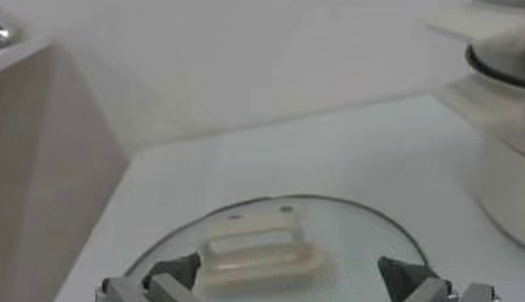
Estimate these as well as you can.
> How much is the distance from the cover at column 259, row 256 to point column 20, row 133?
A. 54.4 cm
B. 76.7 cm
A. 54.4 cm
> Judging from the image, how far is point column 447, row 140 from point column 151, row 133?
A. 28.6 cm
B. 44.5 cm
B. 44.5 cm
> Check which of point column 139, row 84 and point column 234, row 223 is farther from the camera.
A. point column 139, row 84
B. point column 234, row 223
A. point column 139, row 84
